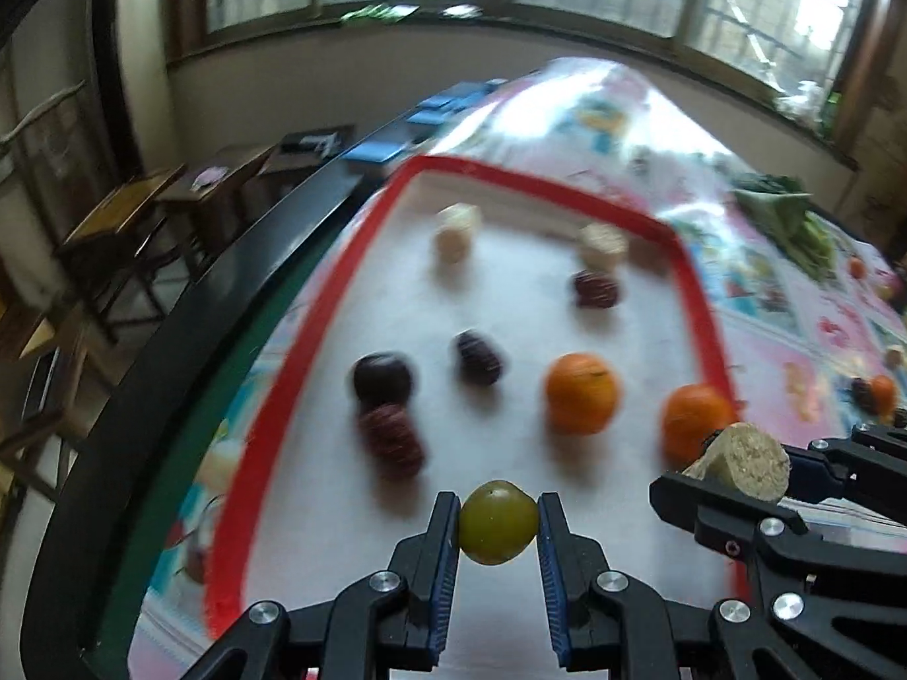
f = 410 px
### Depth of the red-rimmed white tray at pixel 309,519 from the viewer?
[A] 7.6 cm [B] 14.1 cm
B

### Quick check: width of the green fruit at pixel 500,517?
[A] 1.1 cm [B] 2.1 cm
B

